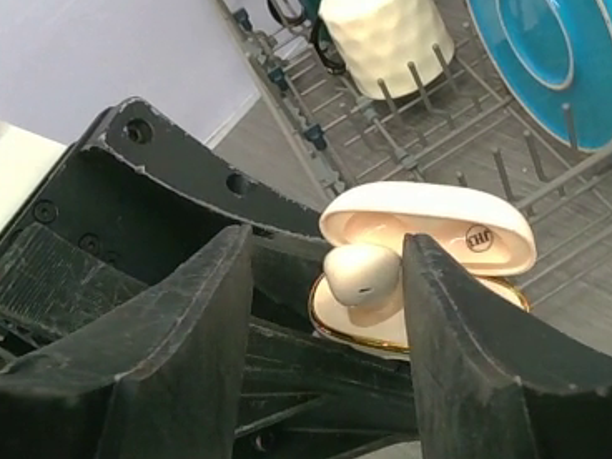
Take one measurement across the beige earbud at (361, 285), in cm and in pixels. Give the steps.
Actual size ≈ 1.5 cm
Endpoints: (361, 245), (361, 308)
Size in pixels = 308 − 245 = 63 px
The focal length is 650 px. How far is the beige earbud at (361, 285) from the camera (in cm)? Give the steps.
Distance = focal length × actual size ÷ size in pixels = 650 × 1.5 ÷ 63 = 15.5 cm
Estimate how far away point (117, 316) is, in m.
0.093
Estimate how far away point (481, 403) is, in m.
0.066
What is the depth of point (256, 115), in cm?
66.3
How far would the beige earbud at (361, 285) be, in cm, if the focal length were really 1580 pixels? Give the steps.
Distance = focal length × actual size ÷ size in pixels = 1580 × 1.5 ÷ 63 = 37.6 cm
